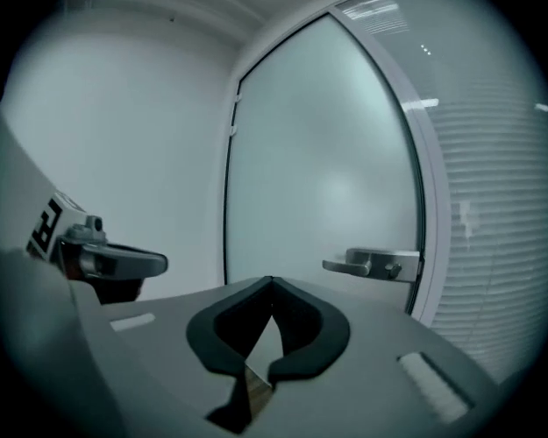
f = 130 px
Of the point at column 195, row 186 and the point at column 258, row 237, the shallower in depth is the point at column 258, row 237.
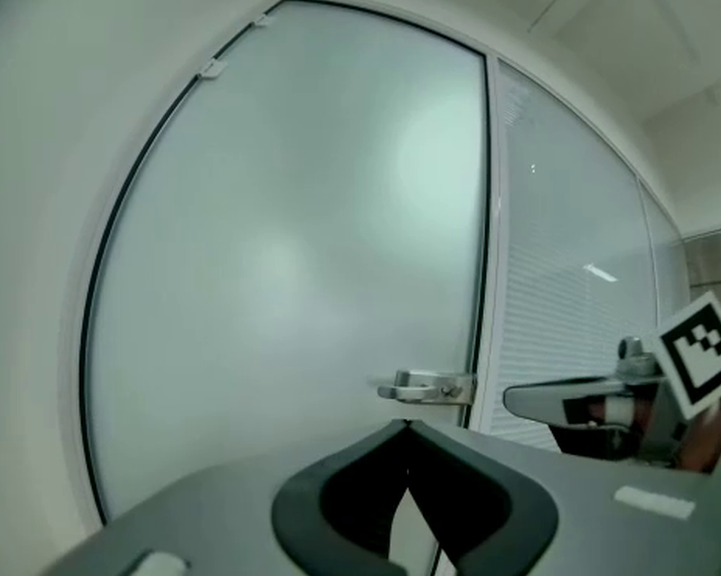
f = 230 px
Of the point at column 387, row 138 and the point at column 269, row 353, the shallower in depth is the point at column 269, row 353.
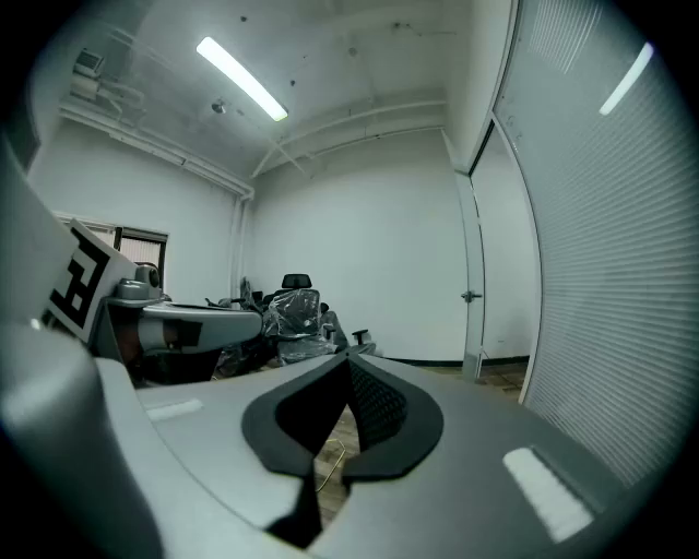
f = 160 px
Of the point at column 489, row 236 and the point at column 383, row 228, the shallower in depth is the point at column 489, row 236.
